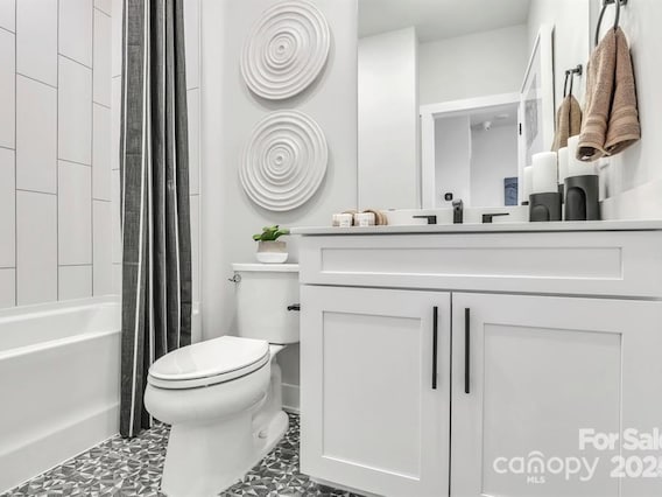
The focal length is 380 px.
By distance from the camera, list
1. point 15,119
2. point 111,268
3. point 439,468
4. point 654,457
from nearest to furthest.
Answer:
point 654,457 < point 439,468 < point 15,119 < point 111,268

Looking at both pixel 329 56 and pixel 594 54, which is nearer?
pixel 594 54

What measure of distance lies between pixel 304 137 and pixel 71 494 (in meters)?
1.67

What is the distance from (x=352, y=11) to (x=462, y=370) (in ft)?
5.43

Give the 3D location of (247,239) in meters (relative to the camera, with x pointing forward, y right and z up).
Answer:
(2.05, -0.45, 0.05)

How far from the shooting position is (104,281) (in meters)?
2.28

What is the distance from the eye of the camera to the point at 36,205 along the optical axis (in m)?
1.93

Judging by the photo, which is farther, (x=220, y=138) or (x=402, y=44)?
(x=220, y=138)

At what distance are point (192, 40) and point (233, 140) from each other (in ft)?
1.97

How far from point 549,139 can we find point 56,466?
2.21 meters

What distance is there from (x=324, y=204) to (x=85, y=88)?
1.57 m

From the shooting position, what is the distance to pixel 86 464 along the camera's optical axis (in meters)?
1.42

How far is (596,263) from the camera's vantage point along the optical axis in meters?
0.91

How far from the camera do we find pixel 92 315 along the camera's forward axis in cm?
211

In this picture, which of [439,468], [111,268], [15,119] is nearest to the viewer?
[439,468]

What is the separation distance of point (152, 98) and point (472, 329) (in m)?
1.64

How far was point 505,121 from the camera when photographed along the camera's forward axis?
5.02ft

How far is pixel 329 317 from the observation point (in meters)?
1.20

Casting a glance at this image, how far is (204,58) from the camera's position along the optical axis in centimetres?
211

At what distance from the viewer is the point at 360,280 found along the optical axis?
1.16 metres

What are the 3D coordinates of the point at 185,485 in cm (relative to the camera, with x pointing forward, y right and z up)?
(125, -47, -78)

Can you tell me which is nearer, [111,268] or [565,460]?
[565,460]

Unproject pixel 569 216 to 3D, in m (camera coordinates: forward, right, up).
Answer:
(1.14, 0.70, 0.09)
